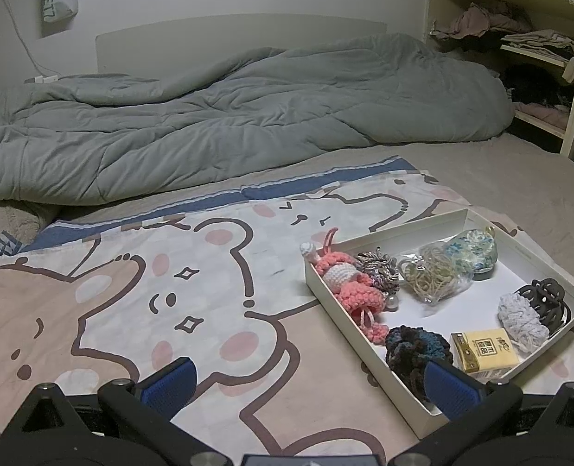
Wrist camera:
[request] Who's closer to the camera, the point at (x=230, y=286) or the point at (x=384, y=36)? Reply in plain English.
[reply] Closer: the point at (x=230, y=286)
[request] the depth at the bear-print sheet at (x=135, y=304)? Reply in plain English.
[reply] The depth is 435 millimeters.
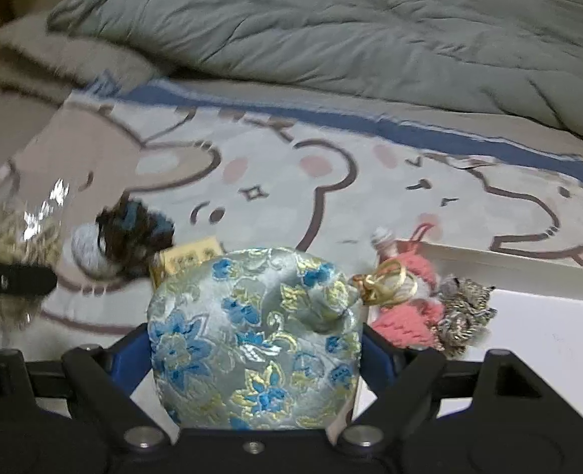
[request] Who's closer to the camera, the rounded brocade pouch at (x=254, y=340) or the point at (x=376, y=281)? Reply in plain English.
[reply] Closer: the rounded brocade pouch at (x=254, y=340)
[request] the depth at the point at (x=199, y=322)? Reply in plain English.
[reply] The depth is 115 millimeters.
